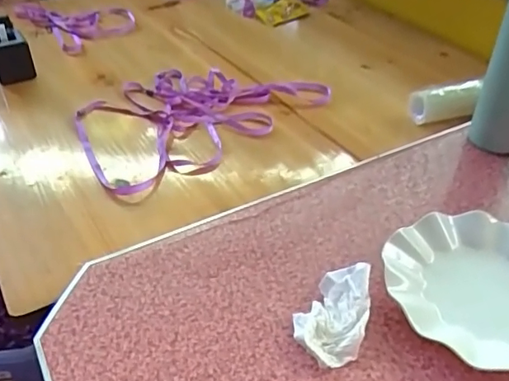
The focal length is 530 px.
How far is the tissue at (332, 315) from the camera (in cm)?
48.1
